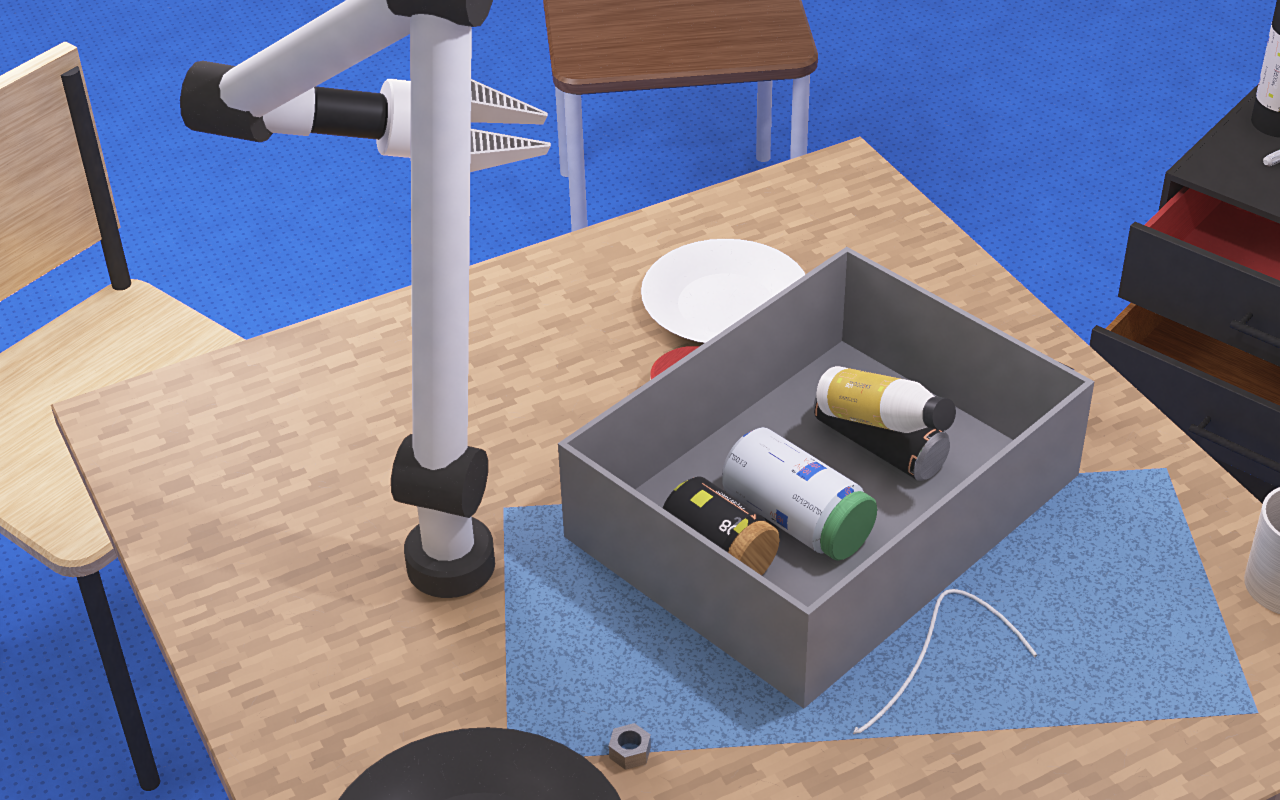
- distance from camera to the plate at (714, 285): 2.16 meters
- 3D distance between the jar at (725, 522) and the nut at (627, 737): 0.22 meters
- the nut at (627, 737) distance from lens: 1.69 meters
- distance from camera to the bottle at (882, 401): 1.84 meters
